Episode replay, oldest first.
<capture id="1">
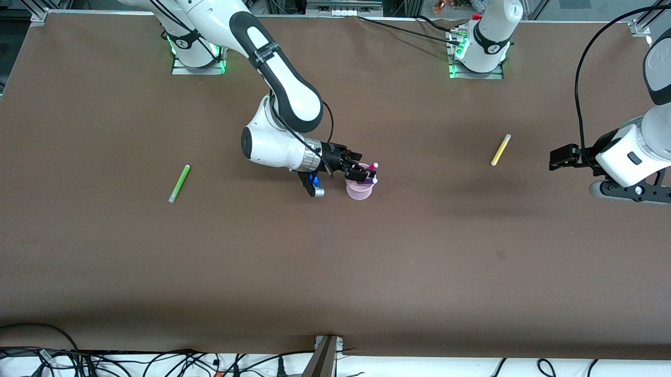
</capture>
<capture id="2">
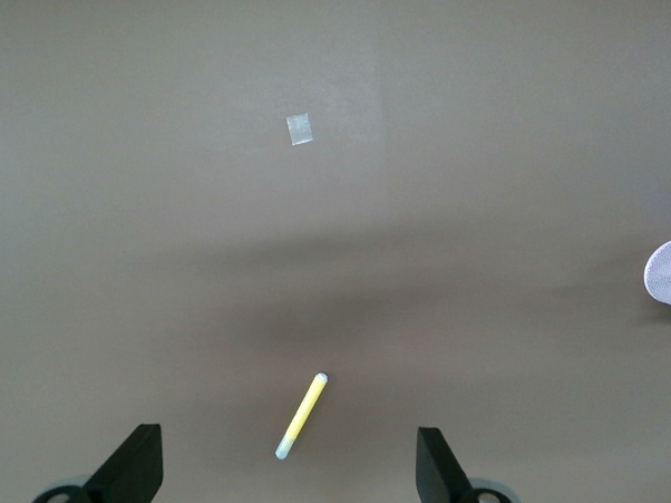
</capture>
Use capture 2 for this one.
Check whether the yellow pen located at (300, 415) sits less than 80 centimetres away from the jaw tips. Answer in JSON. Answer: {"value": true}
